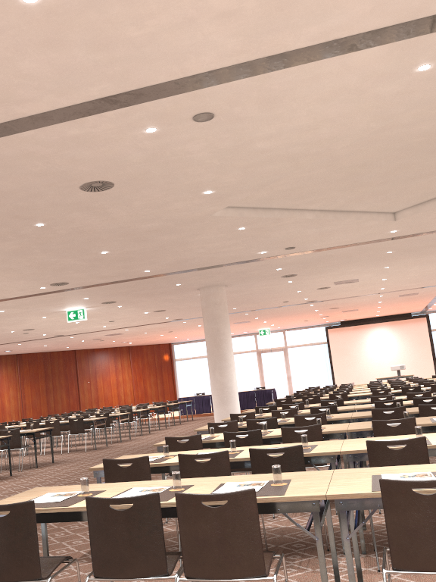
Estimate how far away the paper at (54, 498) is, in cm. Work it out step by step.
Endpoints: (33, 499), (77, 495)
True size ≈ 30.3 cm
Apparent size = √((77 - 33)² + (499 - 495)²) = 44 px
Focal length ≈ 670 px
Distance = focal length · true size / apparent size = 670 · 30.3 / 44 = 461.4 cm
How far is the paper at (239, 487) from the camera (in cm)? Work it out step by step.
Endpoints: (212, 492), (267, 482)
True size ≈ 34.9 cm
Apparent size = √((267 - 212)² + (492 - 482)²) = 56 px
Distance = focal length · true size / apparent size = 670 · 34.9 / 56 = 417.6 cm
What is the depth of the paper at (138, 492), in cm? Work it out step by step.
Endpoints: (116, 495), (170, 489)
True size ≈ 35.9 cm
Apparent size = √((170 - 116)² + (495 - 489)²) = 54 px
Distance = focal length · true size / apparent size = 670 · 35.9 / 54 = 445.4 cm
